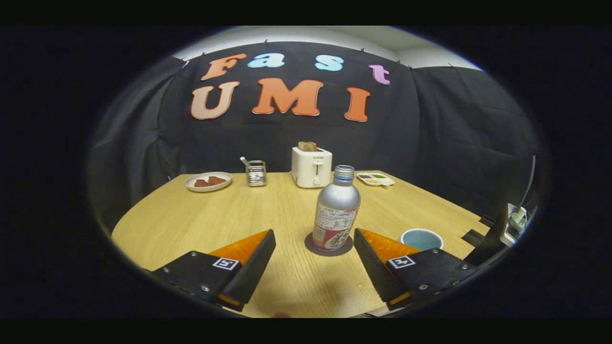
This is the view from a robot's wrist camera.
Distance of the point at (319, 81) from the lens? In m, please. A rough figure will do.
Answer:
Approximately 0.63m.
Find the depth of the point at (352, 128). In m, please. A rough figure will do.
Answer:
Approximately 0.75m.
Does the point at (348, 112) fall at a range of less than 0.41m from the camera? Yes or no?
Answer:
No.
Is the point at (209, 191) further away from the camera than the point at (226, 163)? Yes or no?
Answer:
No.
Tell me the distance between the point at (319, 81) and the point at (348, 112). In m, please. A rough figure will do.
Answer:
Approximately 0.24m.
